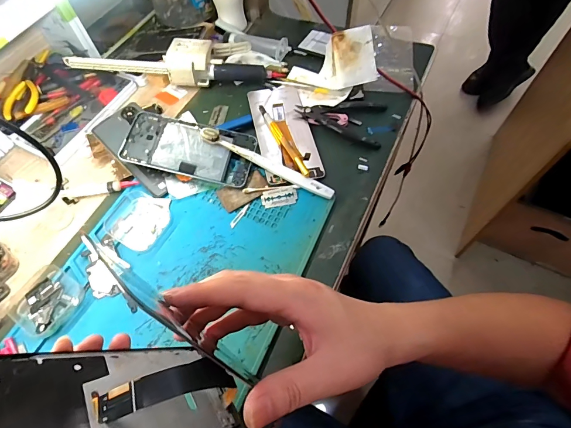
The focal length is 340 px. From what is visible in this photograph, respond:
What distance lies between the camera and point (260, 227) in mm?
395

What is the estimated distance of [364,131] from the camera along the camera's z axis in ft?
1.50

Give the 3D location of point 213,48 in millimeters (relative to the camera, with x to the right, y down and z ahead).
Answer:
(-114, -260, 511)

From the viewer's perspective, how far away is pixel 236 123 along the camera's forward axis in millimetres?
473

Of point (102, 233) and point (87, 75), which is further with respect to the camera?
point (87, 75)

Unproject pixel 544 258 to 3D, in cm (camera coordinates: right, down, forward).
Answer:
(78.2, 13.1, 111.1)

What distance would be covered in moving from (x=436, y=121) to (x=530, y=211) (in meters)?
0.82

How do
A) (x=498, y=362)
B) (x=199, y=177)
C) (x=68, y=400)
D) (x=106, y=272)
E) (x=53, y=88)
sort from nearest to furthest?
(x=68, y=400) → (x=498, y=362) → (x=106, y=272) → (x=199, y=177) → (x=53, y=88)

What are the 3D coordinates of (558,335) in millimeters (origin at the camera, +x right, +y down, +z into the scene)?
(230, 102, 314)

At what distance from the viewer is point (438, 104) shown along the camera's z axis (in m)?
1.64

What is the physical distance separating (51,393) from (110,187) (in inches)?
10.92

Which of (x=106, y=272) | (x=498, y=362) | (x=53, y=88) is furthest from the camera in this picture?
(x=53, y=88)

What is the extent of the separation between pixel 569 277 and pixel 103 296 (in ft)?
4.22

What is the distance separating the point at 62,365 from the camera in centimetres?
21.1

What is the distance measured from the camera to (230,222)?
0.40 meters

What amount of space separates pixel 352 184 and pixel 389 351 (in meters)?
0.22

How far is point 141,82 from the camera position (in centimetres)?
52.6

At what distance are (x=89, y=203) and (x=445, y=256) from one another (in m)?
1.11

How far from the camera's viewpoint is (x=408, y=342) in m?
0.25

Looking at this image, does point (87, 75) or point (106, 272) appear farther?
point (87, 75)

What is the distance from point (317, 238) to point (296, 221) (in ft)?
0.10

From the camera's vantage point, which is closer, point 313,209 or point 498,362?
point 498,362

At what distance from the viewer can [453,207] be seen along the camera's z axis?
1.34m
